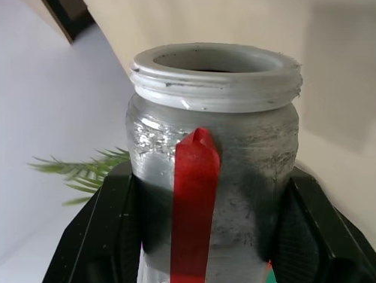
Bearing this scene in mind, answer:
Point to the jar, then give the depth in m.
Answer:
[211,162], 0.062 m

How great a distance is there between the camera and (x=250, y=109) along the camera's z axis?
0.206 ft

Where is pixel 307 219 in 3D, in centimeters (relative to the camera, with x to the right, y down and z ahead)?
(2.7, 1.8, 6.6)

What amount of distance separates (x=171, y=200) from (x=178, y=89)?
0.026 m

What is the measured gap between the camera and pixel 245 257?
76mm

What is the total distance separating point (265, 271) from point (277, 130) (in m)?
0.046

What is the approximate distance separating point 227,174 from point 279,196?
1.8cm

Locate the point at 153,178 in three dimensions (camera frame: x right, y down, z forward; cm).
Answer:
(-0.8, 0.9, 7.1)

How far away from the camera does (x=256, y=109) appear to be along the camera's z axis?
6.3 cm

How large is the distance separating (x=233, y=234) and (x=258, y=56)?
0.047 meters

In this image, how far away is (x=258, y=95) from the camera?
62mm

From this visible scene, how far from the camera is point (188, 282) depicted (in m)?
0.078

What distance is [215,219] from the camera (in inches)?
2.69

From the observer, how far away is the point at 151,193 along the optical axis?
7.2 cm

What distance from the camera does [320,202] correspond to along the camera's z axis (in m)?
0.071
